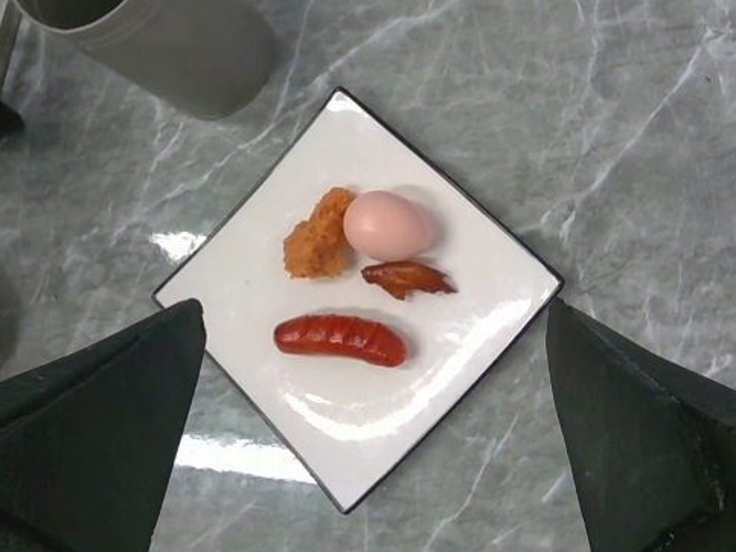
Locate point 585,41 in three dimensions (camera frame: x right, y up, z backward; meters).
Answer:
(0.157, 0.168, -0.414)

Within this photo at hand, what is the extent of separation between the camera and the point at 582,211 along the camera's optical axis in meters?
0.41

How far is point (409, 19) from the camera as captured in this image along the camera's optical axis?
1.472 feet

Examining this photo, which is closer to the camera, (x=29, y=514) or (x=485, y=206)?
(x=29, y=514)

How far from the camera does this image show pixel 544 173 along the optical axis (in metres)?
0.41

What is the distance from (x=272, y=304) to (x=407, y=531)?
18.6 cm

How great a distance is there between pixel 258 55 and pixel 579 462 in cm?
40.9

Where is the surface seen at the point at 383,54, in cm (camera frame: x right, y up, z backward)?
(1.2, 17.1, -45.2)

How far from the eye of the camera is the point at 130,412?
11.2 cm

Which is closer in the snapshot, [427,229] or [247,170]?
[427,229]

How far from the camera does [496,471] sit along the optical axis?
0.41m

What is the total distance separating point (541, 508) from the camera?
1.317 ft

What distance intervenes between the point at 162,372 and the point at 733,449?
10.4cm

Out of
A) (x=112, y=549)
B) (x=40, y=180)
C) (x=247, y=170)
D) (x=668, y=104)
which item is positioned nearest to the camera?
(x=112, y=549)

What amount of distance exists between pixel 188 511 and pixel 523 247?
1.039 ft

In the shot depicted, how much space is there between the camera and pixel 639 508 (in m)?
0.09

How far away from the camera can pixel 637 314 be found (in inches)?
15.51

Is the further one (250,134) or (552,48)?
(250,134)

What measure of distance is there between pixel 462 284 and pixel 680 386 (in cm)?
32.2

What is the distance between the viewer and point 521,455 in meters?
0.41

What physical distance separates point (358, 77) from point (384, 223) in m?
0.14

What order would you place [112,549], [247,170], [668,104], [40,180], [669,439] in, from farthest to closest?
[40,180], [247,170], [668,104], [112,549], [669,439]

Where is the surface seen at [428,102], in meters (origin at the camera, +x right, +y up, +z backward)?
(0.046, 0.129, -0.440)
